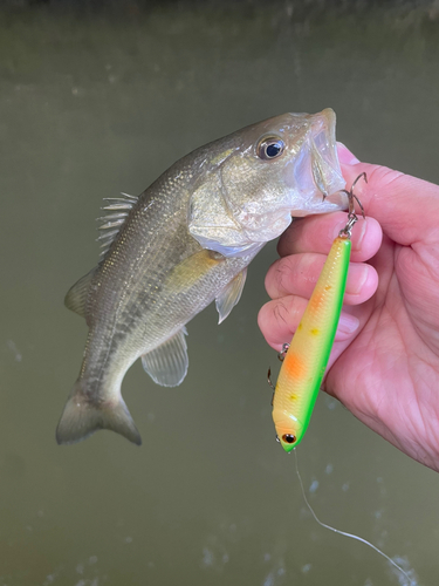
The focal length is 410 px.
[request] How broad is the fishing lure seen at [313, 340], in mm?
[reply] about 15mm
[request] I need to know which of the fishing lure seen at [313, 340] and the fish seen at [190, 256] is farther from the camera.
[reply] the fish
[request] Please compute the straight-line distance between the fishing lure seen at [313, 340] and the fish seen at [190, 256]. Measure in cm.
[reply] about 8.3cm
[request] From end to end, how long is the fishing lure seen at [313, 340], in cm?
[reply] about 11.3cm
